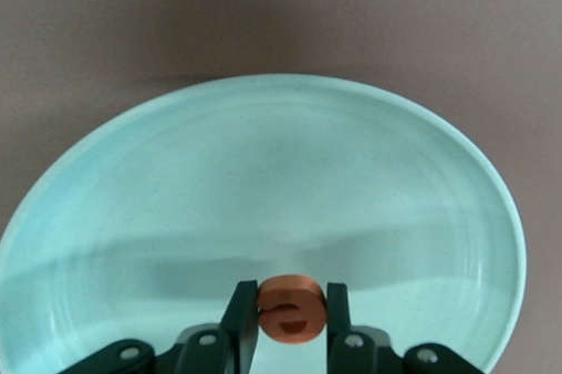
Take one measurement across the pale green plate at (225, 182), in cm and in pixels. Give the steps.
Real size ≈ 17.3 cm
Opposite edges: (2, 240), (517, 216)
Size in pixels = √((517 − 2)² + (240 − 216)²) = 516 px
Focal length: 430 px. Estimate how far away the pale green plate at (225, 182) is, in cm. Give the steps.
Distance from the camera = focal length × real size / size in pixels = 430 × 17.3 / 516 = 14.4 cm
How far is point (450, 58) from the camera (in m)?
0.157
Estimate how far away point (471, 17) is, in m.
0.152
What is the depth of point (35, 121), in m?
0.146
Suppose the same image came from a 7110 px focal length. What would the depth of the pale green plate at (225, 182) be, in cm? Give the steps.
Distance from the camera = focal length × real size / size in pixels = 7110 × 17.3 / 516 = 238.4 cm
